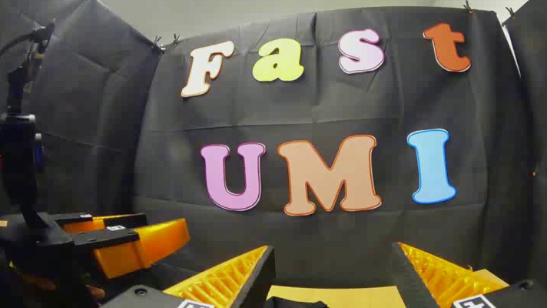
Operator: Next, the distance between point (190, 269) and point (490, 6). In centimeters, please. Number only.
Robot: 226.2
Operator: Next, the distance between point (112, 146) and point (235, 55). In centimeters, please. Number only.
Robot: 74.5
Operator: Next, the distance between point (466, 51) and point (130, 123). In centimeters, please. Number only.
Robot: 159.4
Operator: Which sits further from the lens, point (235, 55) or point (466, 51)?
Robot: point (235, 55)
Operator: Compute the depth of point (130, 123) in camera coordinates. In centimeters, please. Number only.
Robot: 109.6
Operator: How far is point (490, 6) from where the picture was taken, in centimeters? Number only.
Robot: 82.1
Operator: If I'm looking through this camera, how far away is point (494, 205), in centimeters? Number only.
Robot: 64.6
